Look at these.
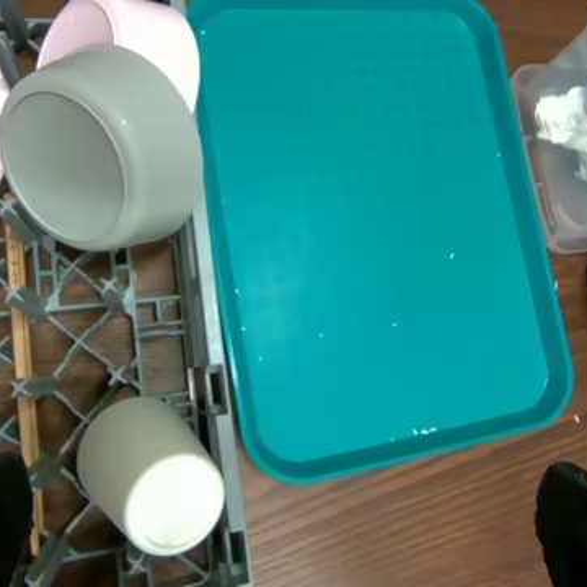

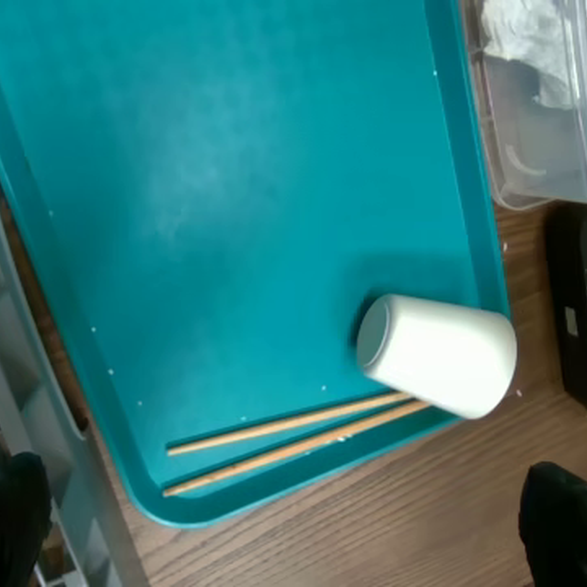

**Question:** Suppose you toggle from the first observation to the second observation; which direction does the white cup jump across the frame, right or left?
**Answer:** right

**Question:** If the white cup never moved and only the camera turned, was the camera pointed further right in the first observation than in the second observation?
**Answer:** yes

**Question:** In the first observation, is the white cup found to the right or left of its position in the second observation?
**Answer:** left

